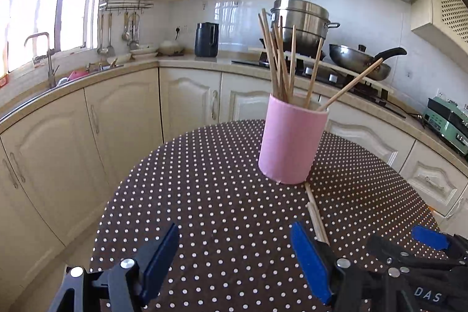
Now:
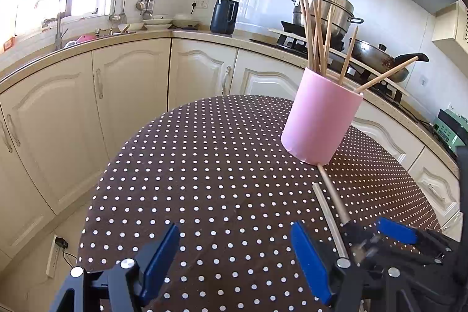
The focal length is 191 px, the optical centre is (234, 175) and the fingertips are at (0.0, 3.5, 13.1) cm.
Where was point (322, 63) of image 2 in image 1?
[288, 87]
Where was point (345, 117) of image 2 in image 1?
[312, 136]
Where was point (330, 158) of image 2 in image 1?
[307, 175]
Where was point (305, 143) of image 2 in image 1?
[278, 166]
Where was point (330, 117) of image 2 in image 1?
[297, 140]
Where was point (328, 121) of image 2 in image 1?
[296, 143]
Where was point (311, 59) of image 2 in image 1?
[276, 87]
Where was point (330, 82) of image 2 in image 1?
[292, 107]
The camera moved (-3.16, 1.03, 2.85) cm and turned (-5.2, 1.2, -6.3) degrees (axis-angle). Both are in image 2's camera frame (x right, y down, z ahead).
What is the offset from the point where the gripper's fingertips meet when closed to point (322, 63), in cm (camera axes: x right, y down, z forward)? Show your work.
In image 1: (288, 87)
Lens distortion: too large to triangulate
Depth ≈ 19.6 cm
Right of the camera ≈ 11.5 cm
Down from the camera ≈ -14.5 cm
Offset = (right, down, depth) - fingertips = (11.5, -14.5, 19.6) - (0.0, 3.5, 13.1) = (11.5, -18.0, 6.5) cm
If I closed now, would that point be between the fingertips? no
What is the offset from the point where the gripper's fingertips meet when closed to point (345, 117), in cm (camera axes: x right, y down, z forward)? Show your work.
In image 1: (312, 136)
Lens distortion: too large to triangulate
Depth ≈ 18.6 cm
Right of the camera ≈ 12.8 cm
Down from the camera ≈ -6.7 cm
Offset = (right, down, depth) - fingertips = (12.8, -6.7, 18.6) - (0.0, 3.5, 13.1) = (12.8, -10.2, 5.5) cm
If I closed now, would that point be between the fingertips? no
